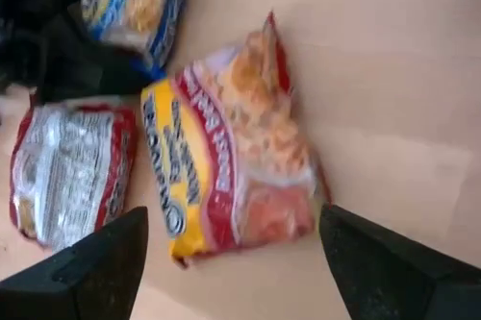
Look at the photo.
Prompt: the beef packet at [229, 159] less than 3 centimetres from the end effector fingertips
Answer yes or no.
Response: no

